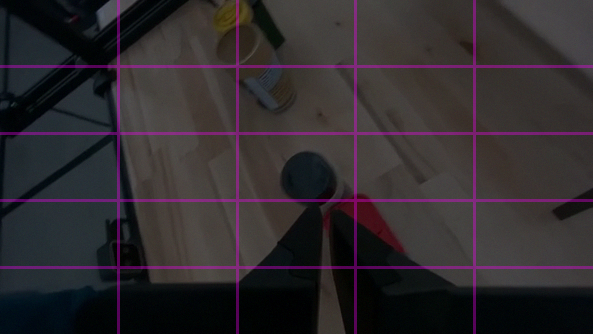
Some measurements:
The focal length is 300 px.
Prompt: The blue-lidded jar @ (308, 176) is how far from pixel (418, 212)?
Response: 14.0 centimetres.

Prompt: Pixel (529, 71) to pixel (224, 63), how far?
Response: 32.5 centimetres.

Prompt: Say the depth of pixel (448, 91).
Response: 34.0 centimetres.

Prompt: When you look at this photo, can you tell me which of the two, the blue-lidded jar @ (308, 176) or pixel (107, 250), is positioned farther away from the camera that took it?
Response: Pixel (107, 250).

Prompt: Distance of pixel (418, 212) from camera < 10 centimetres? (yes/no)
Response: No.

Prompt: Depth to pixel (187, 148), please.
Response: 45.8 centimetres.

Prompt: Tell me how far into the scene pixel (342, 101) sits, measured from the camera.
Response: 38.6 centimetres.

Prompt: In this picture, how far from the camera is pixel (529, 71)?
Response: 31.5 centimetres.

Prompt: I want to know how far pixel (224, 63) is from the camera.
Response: 32.5 centimetres.

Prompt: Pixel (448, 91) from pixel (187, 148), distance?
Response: 36.4 centimetres.

